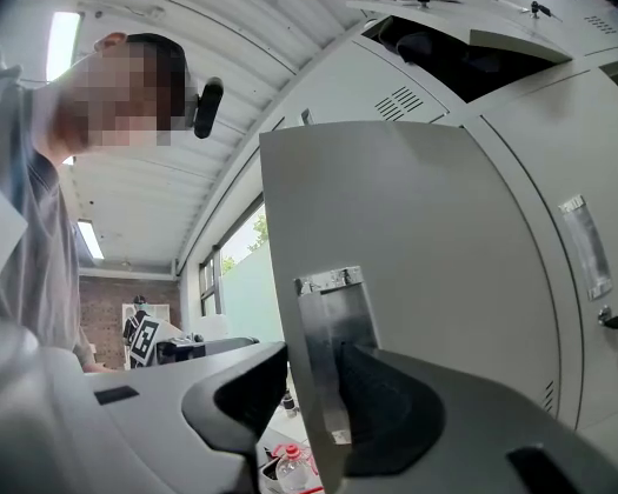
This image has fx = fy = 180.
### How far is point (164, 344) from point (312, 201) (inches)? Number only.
9.9

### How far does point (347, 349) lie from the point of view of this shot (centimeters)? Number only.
8.9

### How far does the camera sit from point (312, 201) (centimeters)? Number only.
11.6

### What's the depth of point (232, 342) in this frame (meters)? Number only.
0.188

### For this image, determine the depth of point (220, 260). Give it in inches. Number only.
108.8

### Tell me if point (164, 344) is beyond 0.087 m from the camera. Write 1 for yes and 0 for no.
1

